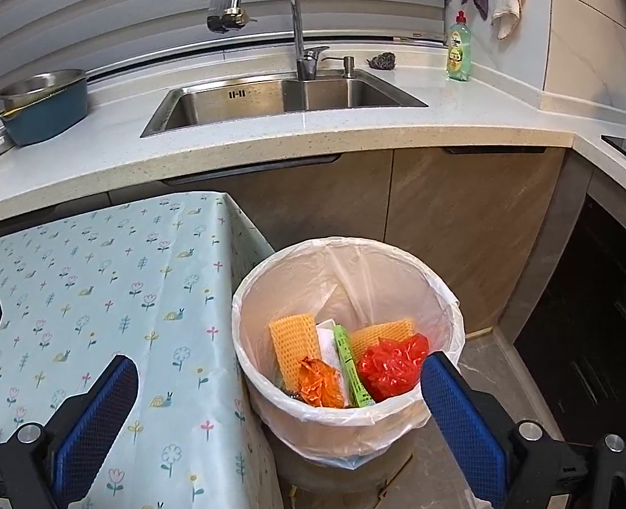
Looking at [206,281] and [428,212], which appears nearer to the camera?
[206,281]

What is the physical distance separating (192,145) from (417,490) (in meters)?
0.980

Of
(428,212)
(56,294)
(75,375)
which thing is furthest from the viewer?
(428,212)

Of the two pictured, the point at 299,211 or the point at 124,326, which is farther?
the point at 299,211

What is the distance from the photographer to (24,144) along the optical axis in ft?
2.194

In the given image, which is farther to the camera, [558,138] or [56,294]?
[558,138]

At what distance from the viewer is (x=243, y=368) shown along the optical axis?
0.302 metres

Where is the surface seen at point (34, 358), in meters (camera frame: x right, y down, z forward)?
(-0.296, 0.112, 0.276)

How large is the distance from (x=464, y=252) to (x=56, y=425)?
34.16 inches

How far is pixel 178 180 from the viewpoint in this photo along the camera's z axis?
52.3 centimetres

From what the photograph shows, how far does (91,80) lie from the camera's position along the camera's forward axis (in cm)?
84.6

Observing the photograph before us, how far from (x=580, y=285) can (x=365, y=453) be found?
762 millimetres

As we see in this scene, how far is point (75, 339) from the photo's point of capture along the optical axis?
30.0 centimetres

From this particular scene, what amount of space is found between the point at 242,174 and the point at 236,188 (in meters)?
0.027

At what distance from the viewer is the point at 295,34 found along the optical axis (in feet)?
2.619

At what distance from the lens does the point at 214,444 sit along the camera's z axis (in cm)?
22.9

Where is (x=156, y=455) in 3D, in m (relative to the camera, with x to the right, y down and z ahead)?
(-0.117, 0.154, 0.216)

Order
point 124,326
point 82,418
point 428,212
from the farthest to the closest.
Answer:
point 428,212, point 124,326, point 82,418

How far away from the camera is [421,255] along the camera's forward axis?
2.554 feet

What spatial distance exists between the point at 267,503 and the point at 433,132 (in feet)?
1.946

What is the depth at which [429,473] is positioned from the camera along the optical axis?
0.806 meters

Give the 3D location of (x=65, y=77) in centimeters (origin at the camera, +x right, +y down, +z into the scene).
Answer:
(-69.0, -51.7, 71.8)

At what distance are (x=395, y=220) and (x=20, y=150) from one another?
0.956m
